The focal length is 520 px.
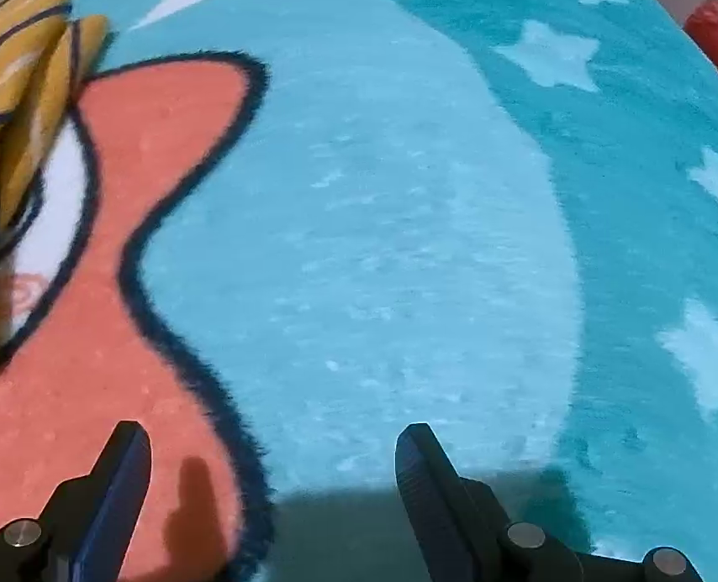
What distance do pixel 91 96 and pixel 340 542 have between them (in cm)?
23.1

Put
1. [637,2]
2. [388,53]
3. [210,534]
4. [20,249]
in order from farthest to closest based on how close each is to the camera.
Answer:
[637,2]
[388,53]
[20,249]
[210,534]

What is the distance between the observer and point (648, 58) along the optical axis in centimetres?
24.3

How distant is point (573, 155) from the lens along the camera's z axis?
7.98 inches

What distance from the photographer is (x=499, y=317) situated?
164mm

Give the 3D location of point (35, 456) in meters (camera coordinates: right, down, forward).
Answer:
(-0.106, 0.056, 0.141)

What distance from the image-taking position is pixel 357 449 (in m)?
0.14

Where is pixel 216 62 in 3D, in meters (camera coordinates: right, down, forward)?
(-0.065, -0.110, 0.224)

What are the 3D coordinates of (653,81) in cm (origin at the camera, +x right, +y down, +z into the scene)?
(16.5, -11.1, 23.2)

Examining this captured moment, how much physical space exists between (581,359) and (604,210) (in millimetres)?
67

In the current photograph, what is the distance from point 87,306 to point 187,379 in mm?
50

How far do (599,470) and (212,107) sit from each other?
20.6cm

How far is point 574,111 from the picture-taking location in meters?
0.22

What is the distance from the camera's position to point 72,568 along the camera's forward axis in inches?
2.43

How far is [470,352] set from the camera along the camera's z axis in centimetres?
15.9

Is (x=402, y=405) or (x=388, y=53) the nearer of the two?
(x=402, y=405)

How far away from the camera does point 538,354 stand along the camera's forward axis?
159 mm

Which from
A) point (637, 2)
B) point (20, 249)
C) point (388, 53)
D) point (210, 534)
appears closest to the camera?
point (210, 534)

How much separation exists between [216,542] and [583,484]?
0.11 m

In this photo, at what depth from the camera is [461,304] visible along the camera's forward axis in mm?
167

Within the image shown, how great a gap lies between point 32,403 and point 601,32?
1.091ft

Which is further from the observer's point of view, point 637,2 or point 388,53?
point 637,2
